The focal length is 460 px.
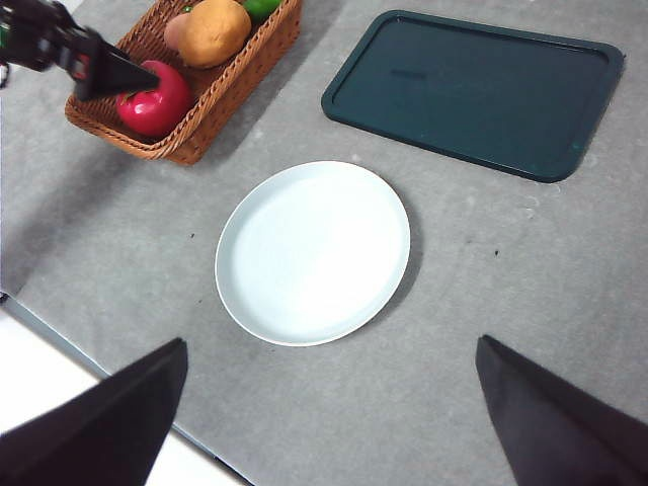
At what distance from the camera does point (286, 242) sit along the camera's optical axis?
44.1 cm

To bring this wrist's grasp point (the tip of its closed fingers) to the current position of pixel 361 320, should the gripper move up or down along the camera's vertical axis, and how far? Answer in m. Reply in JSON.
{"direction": "down", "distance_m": 0.035}

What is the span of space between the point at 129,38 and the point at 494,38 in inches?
16.96

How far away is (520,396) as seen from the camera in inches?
3.87

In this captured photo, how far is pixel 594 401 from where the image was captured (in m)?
0.087

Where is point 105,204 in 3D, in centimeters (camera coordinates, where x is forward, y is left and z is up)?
(53.5, 26.4, 4.4)

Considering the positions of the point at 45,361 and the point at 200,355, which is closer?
the point at 200,355

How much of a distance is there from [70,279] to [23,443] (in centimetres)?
48.4

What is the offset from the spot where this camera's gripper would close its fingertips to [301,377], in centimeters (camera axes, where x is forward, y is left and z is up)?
(25.9, 2.7, -8.4)

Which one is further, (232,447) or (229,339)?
(229,339)

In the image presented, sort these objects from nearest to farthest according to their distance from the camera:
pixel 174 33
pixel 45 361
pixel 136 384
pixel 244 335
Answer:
pixel 136 384
pixel 244 335
pixel 45 361
pixel 174 33

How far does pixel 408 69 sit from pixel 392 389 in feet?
1.102

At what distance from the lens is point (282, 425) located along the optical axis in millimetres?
369

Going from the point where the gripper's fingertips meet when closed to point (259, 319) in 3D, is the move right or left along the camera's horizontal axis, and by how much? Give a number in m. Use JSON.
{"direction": "left", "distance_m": 0.066}

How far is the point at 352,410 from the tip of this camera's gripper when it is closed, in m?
0.258

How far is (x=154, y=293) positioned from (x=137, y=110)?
0.202 meters

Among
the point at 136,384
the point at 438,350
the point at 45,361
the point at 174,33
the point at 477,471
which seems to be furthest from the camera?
the point at 174,33

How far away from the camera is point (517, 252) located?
380 mm

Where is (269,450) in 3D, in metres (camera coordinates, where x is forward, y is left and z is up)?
(0.363, 0.049, -0.165)

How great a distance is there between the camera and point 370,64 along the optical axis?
20.33 inches

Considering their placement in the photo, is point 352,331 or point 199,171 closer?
point 352,331

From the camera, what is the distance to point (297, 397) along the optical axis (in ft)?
1.232

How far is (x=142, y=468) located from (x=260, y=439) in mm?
290

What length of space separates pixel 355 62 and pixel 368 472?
1.369 ft

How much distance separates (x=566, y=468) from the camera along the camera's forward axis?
3.31 inches

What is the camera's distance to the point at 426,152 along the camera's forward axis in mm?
448

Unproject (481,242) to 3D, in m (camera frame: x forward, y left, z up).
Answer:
(0.392, -0.128, -0.001)
